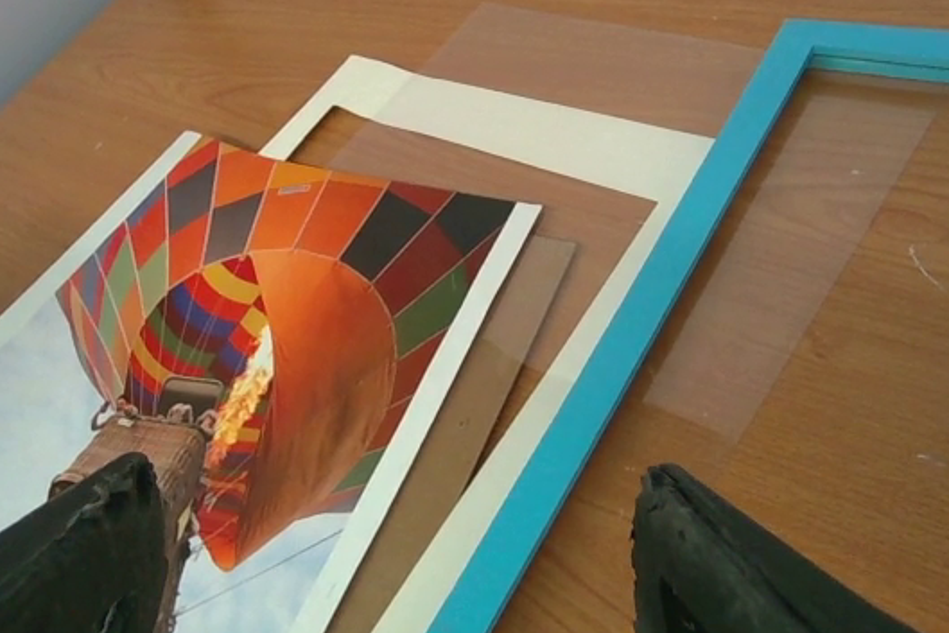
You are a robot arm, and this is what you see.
- Estimate the left/right move needed to align the gripper with the brown board @ (474,424).
- 1.4in right
- How much further along its pointing direction must the tool tip go to reach the level of the brown board @ (474,424)?
- 7.3in
